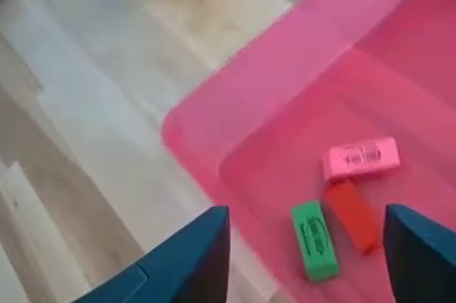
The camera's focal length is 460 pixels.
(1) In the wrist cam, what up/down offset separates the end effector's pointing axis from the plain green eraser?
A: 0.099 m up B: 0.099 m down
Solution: B
